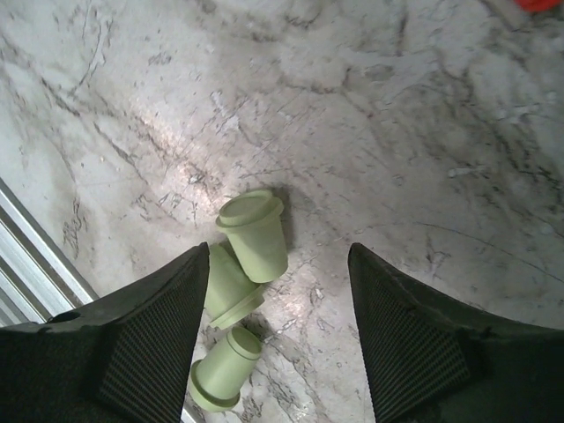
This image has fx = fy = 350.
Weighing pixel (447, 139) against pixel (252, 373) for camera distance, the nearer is pixel (447, 139).
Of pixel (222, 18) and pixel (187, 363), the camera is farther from pixel (222, 18).
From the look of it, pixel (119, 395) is 69 mm from the camera.
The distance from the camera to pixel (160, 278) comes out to 102 mm.
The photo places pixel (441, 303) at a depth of 86 mm.
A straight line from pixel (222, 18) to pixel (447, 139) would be 132 mm long.
